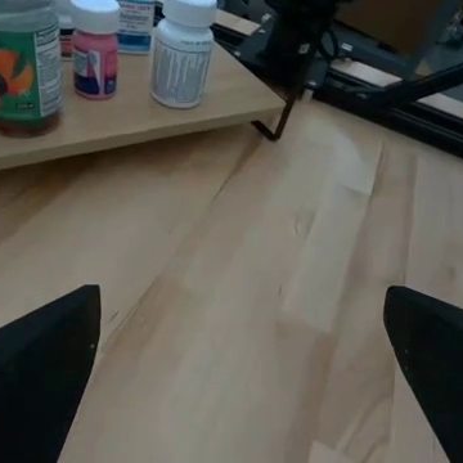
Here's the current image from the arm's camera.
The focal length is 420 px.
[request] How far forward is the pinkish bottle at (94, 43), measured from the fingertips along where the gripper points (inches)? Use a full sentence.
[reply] Looking down the gripper's axis, the fingertips are behind the pinkish bottle at (94, 43) by 10.8 in.
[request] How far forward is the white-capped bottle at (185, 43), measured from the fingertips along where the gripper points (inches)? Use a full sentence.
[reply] Looking down the gripper's axis, the fingertips are behind the white-capped bottle at (185, 43) by 11.3 in.
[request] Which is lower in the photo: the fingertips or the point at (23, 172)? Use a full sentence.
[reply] In the photo, the fingertips appear lower than the point at (23, 172).
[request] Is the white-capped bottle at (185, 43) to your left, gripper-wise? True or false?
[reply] true
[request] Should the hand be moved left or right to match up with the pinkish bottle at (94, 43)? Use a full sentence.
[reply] From the hand's current position, the pinkish bottle at (94, 43) is to the left.
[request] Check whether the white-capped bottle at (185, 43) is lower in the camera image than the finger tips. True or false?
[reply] False.
